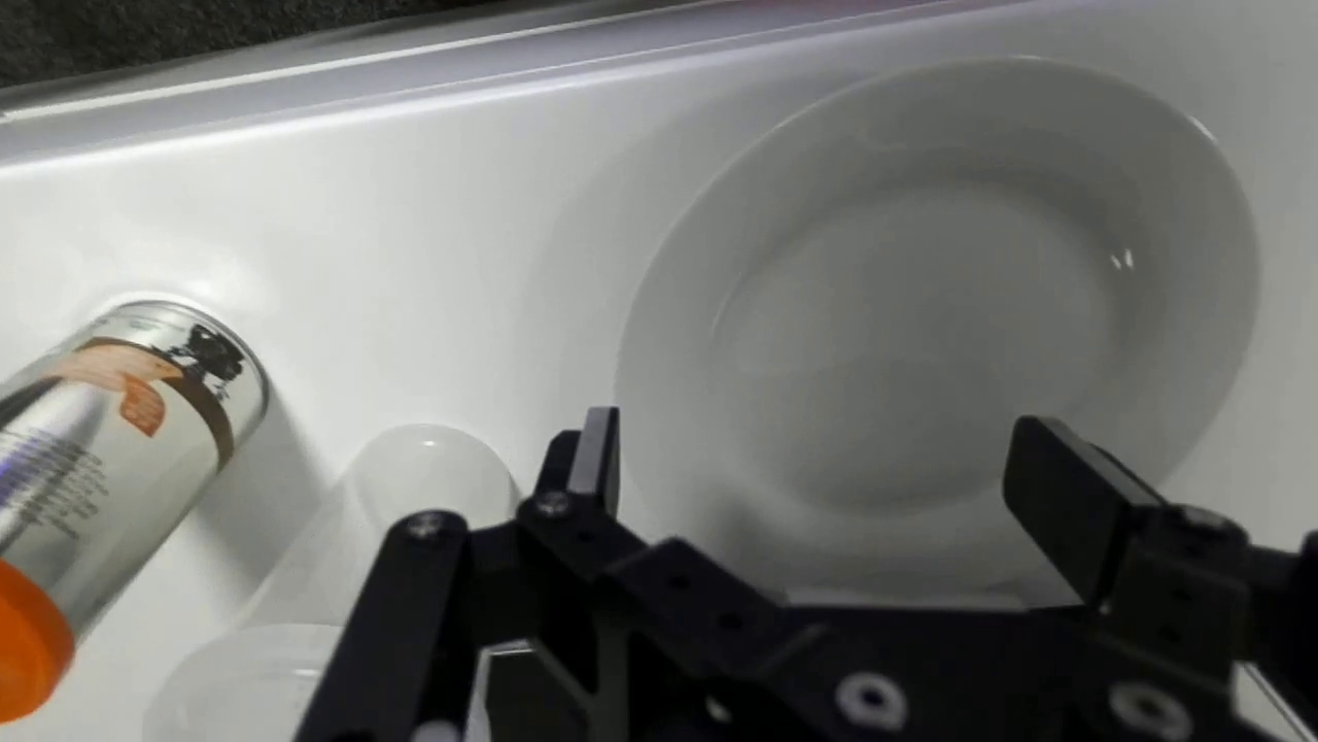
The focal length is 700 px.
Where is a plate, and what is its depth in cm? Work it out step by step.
Position in the image: (927, 310)
Opposite edges: (627, 324), (1249, 338)
Size in the image = sqrt((1249 - 627)**2 + (338 - 324)**2) = 622 px
Actual size ~ 24.2 cm
Distance from the camera = focal length * actual size / size in the image = 700 * 24.2 / 622 = 27.2 cm
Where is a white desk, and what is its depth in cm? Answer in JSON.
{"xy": [412, 268], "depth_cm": 27.4}
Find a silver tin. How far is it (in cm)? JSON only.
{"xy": [133, 443], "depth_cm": 22.9}
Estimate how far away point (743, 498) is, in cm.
32.0
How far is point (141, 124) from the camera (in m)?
0.250
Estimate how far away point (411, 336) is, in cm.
28.9
